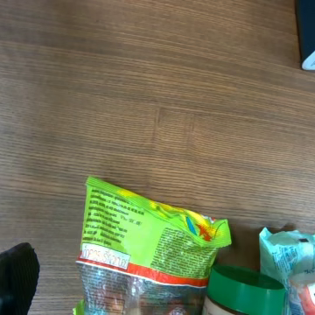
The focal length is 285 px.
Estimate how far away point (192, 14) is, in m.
0.303
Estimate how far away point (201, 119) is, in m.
0.295
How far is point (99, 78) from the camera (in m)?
0.275
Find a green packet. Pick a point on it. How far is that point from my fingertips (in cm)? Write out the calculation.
Where the fingertips would meet: at (178, 259), depth ≈ 9.5 cm
Green packet: at (149, 241), depth ≈ 24.9 cm
Ahead = object depth − fingertip depth = 24.9 − 9.5 = 15.4 cm
Right of the fingertips ≈ -2.7 cm
Down from the fingertips ≈ 3.8 cm
Total distance = √(ahead² + right² + down²) = √(15.4² + (-2.7)² + 3.8²) = 16.1 cm
